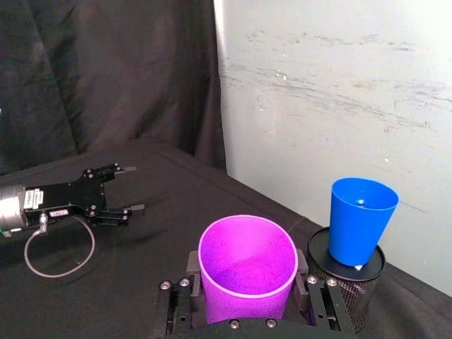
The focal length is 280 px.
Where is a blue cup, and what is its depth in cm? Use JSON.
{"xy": [358, 217], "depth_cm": 26.3}
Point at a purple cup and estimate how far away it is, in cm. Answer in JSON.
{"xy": [247, 253], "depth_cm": 17.0}
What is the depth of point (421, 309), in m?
0.353
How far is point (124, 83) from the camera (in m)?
0.807
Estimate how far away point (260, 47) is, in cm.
81.7
